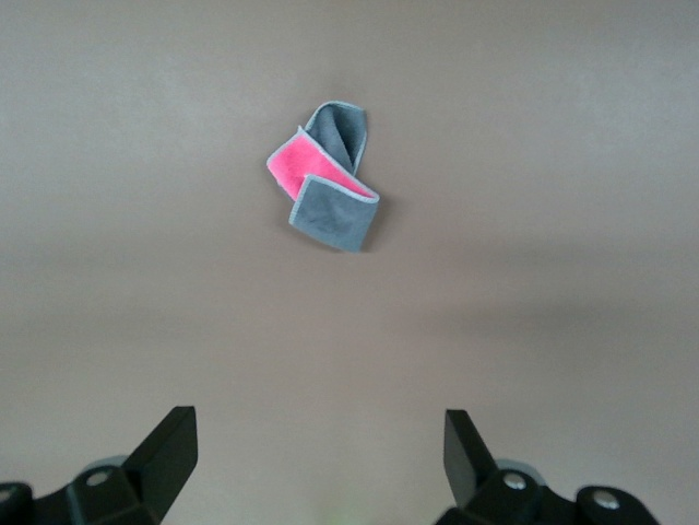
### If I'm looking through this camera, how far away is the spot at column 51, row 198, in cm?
About 57.0 centimetres

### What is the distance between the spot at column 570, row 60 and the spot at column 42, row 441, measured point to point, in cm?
About 93.0 centimetres

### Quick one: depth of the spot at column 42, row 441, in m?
About 0.656 metres

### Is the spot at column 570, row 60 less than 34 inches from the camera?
Yes

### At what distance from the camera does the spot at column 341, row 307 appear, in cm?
About 59.5 centimetres

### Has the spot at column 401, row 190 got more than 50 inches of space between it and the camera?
No

